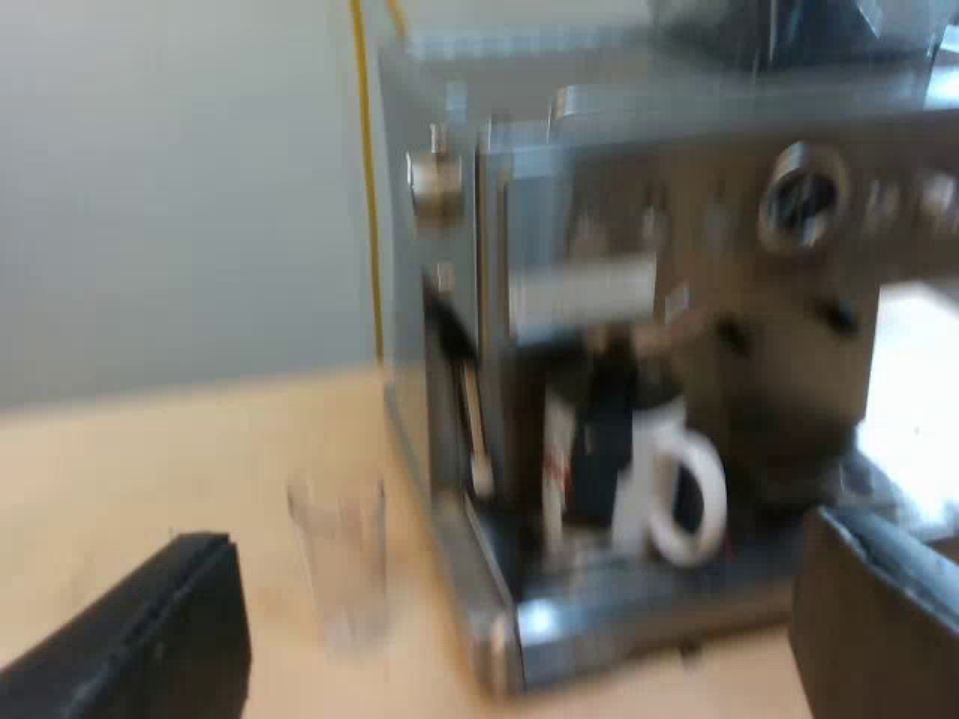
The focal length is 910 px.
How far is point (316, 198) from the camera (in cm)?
107.9
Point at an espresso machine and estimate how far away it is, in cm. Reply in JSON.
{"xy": [594, 179], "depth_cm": 37.3}
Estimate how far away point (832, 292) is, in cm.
44.1
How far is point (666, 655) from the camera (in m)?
0.532
